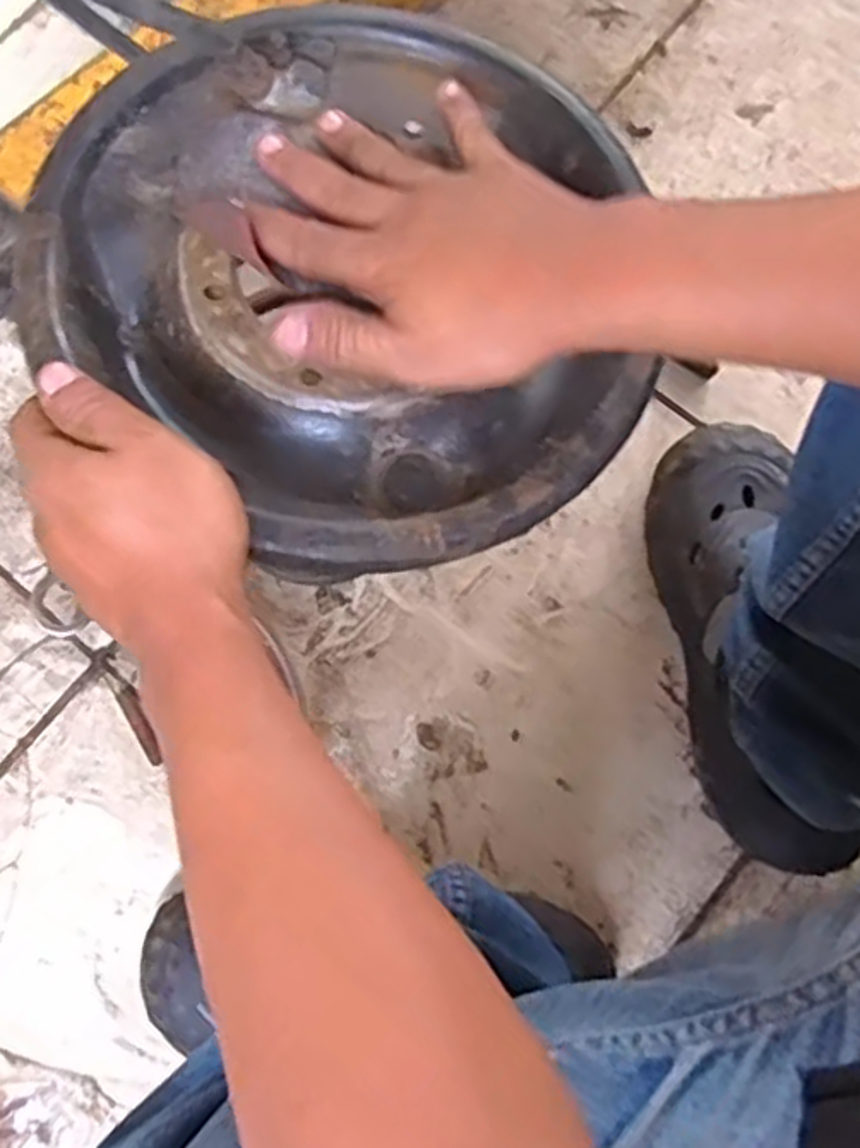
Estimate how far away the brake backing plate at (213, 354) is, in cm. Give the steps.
Edges: (29, 362), (662, 362)
Real size ≈ 26.8 cm
Size in pixels = 662 − 29 = 633 px
Focal length ≈ 1030 px
Distance = focal length × real size / size in pixels = 1030 × 26.8 / 633 = 43.6 cm
